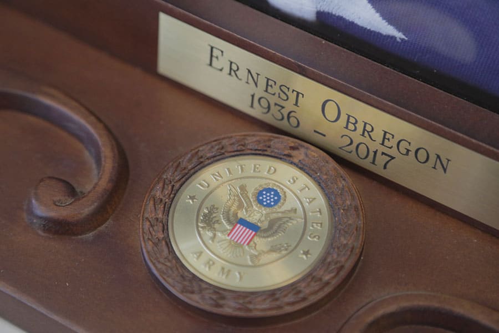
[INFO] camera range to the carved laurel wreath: 11 inches.
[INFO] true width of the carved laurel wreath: 2 inches.
